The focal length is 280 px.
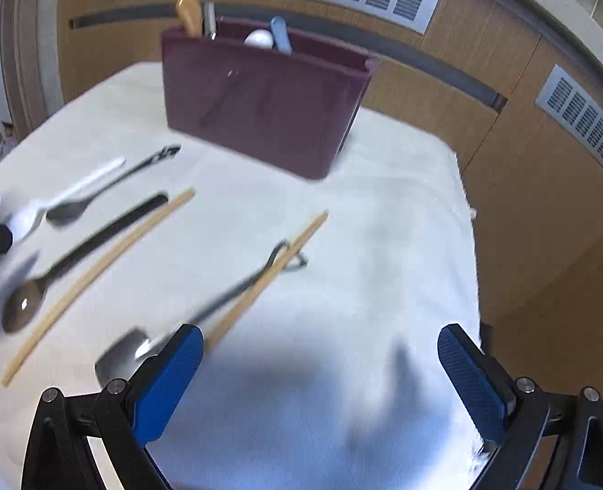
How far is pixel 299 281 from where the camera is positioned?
170 mm

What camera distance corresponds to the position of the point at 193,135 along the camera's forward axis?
0.787 ft

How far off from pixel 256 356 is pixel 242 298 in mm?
35

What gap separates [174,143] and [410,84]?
309mm

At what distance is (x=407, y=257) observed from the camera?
19.2 cm

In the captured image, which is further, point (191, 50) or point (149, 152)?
point (149, 152)

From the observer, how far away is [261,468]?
0.331ft

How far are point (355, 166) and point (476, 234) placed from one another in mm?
358

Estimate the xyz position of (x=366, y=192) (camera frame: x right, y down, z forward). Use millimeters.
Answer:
(57, -46, 237)

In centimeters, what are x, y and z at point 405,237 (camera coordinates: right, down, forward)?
(8.0, -0.6, 20.5)

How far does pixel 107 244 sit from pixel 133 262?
0.028 meters

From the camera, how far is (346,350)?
14.7 centimetres

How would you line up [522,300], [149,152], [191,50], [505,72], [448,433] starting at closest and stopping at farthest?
1. [448,433]
2. [191,50]
3. [149,152]
4. [505,72]
5. [522,300]

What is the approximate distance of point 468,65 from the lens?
0.266 metres

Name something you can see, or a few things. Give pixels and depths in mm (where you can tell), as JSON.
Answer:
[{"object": "wooden handle", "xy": [189, 14]}, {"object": "metal spoon", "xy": [123, 360], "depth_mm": 117}, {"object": "dark grey spoon", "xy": [91, 199], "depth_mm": 174}, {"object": "white cloth", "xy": [367, 254], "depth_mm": 191}, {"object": "pale wooden chopstick", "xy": [93, 273], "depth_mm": 140}, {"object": "maroon caddy", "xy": [268, 104], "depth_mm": 190}]

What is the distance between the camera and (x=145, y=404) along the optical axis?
6.1cm

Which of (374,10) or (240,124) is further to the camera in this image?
(374,10)

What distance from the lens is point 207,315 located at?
14.6 cm
